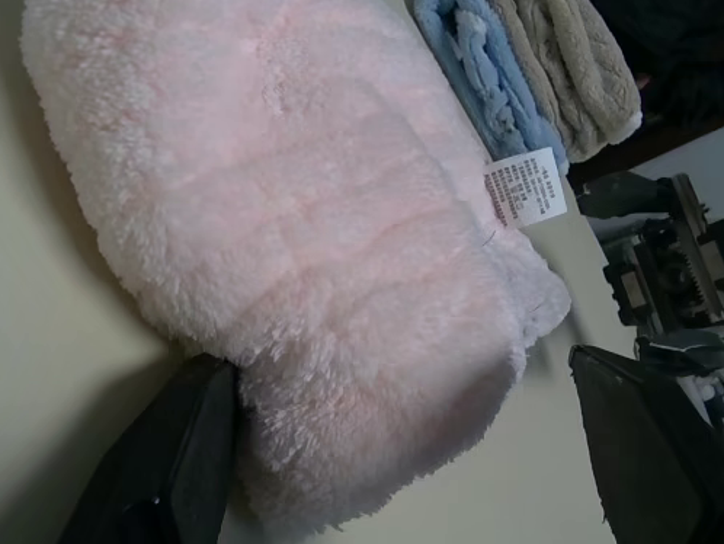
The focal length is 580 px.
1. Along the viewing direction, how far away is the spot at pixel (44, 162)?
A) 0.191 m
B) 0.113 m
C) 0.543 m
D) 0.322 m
B
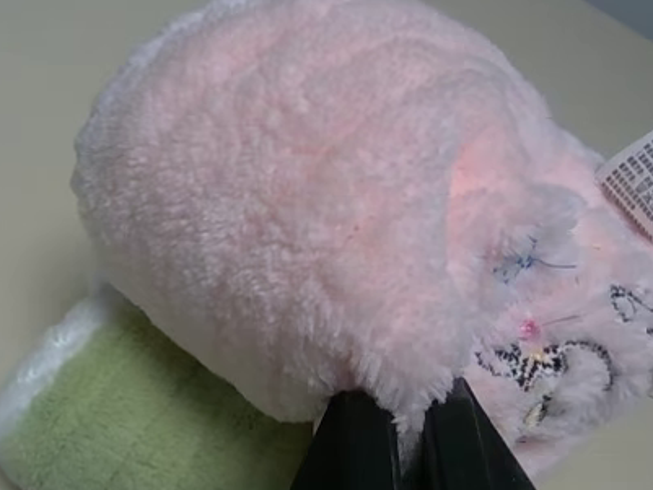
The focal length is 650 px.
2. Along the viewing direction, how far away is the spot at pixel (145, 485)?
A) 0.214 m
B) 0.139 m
B
